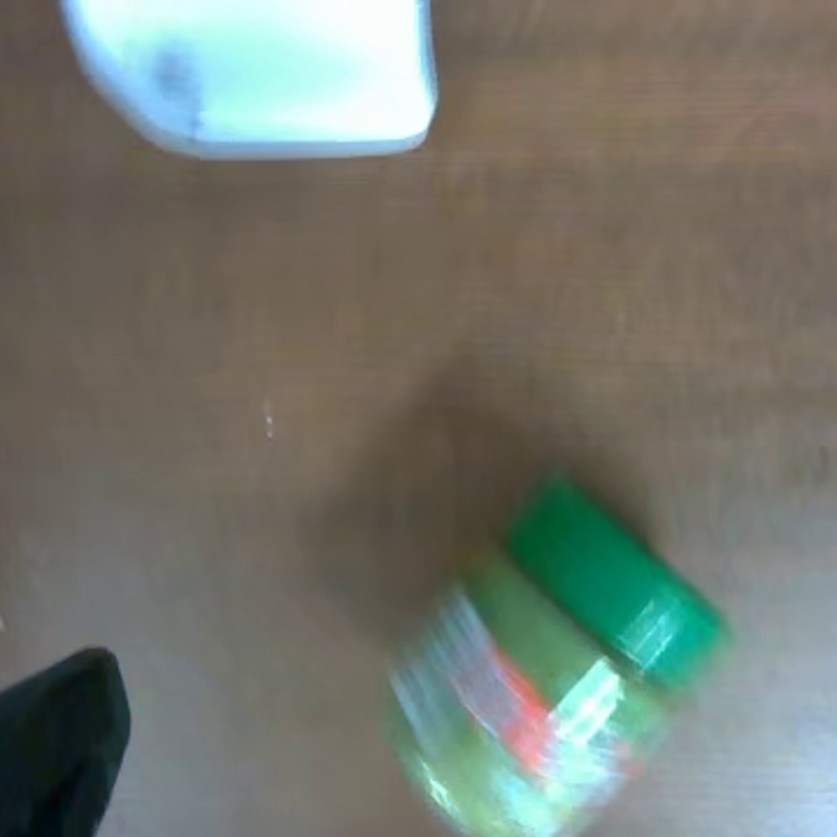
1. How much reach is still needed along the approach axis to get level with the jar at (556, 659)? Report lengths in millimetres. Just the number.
84
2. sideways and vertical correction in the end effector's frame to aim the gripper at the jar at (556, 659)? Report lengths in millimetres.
right by 17, then down by 71
